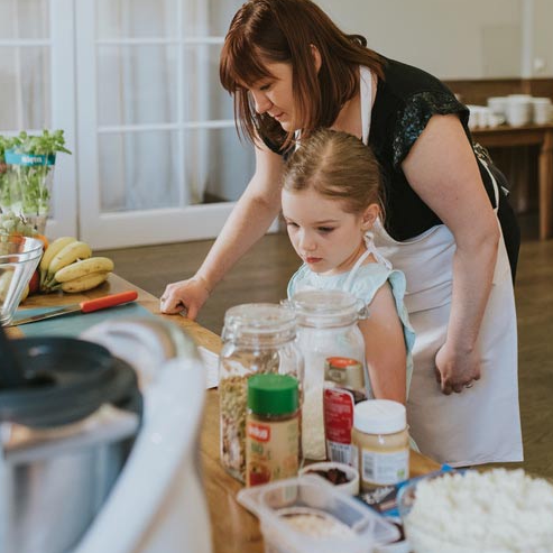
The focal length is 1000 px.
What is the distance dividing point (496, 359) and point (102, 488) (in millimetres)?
1588

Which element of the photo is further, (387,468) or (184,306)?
(184,306)

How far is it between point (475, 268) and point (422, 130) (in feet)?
0.99

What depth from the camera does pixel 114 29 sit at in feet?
21.6

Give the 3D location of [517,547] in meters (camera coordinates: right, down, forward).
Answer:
(0.23, 0.26, 0.97)

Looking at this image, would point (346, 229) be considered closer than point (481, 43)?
Yes

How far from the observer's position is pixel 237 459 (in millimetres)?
1304

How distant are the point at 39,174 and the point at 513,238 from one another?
51.7 inches

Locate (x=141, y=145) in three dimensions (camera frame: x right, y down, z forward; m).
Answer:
(-0.91, -0.89, 6.81)

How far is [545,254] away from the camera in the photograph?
6.62m

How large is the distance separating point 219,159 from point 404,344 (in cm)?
540

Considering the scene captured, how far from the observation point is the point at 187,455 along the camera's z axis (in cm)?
78

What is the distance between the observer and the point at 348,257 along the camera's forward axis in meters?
1.89

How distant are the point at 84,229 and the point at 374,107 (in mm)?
4876

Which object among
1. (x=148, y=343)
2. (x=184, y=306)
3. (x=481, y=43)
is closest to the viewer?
(x=148, y=343)

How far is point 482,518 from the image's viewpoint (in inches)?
39.9

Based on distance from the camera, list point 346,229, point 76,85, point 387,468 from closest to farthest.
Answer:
point 387,468, point 346,229, point 76,85

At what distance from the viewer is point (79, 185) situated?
21.5 feet

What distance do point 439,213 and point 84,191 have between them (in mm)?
4888

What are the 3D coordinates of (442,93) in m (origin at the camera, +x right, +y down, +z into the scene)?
(0.33, -0.36, 1.98)

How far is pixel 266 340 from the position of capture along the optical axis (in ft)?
4.27

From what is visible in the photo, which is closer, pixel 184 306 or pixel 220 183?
pixel 184 306

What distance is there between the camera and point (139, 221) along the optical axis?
22.3ft
